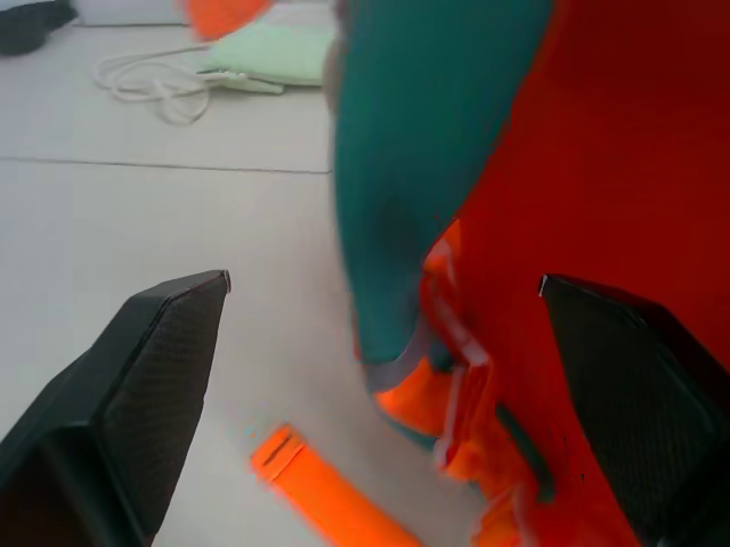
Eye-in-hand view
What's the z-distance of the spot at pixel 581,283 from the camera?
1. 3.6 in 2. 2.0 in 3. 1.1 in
1
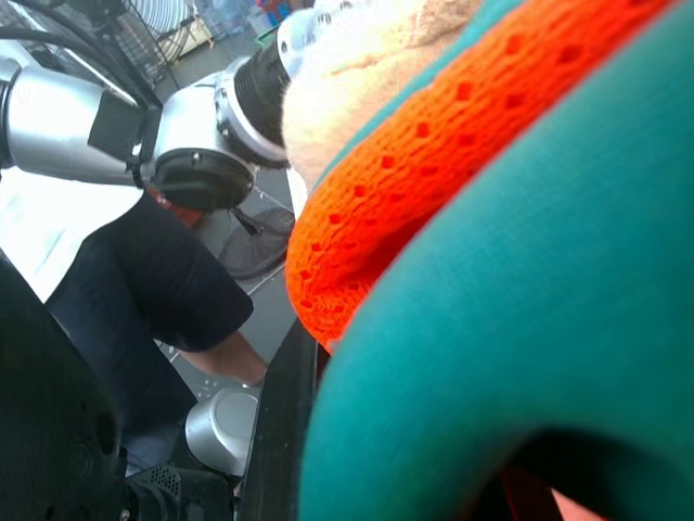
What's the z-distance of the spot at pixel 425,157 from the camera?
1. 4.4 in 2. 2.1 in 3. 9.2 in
2
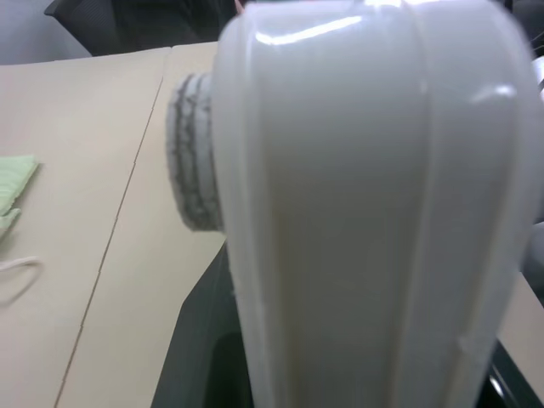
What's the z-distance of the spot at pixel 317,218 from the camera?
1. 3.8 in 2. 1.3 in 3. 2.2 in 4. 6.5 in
3
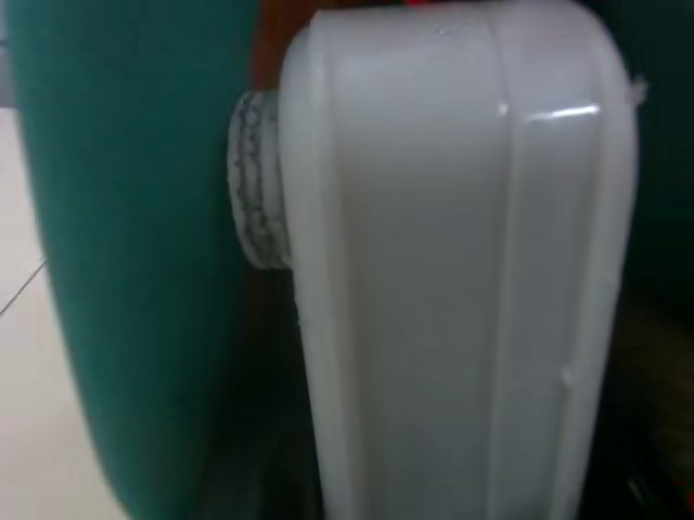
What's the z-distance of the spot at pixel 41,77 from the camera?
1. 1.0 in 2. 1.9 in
2
